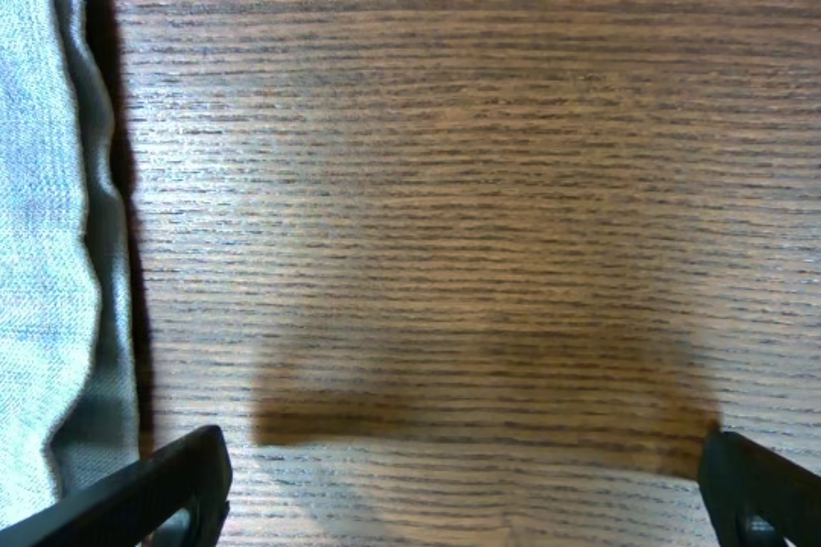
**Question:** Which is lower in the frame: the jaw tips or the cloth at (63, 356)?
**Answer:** The jaw tips

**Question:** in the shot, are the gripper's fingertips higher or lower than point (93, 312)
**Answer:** Lower

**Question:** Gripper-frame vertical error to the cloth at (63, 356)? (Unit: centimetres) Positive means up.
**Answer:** 1.3

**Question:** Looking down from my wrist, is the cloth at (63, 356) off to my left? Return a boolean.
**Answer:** True

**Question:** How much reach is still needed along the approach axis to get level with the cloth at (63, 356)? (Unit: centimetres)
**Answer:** 1.2

